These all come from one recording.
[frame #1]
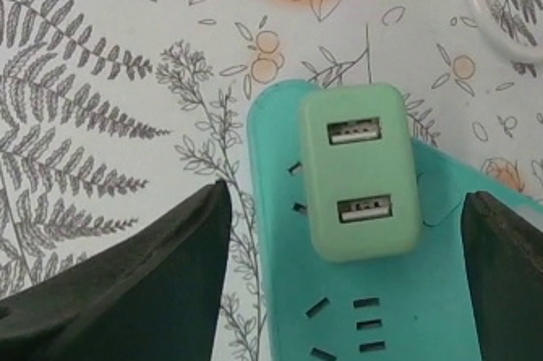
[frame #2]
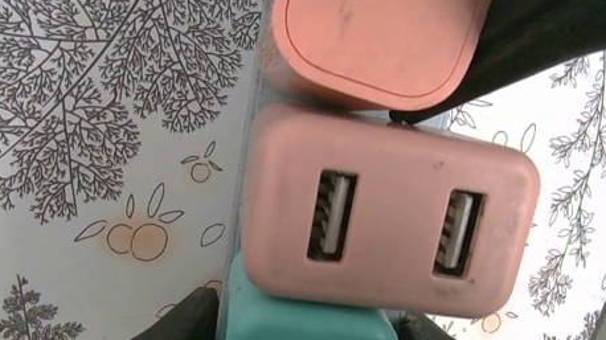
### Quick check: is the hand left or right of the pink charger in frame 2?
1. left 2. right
1

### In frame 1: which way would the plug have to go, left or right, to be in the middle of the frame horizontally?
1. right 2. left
2

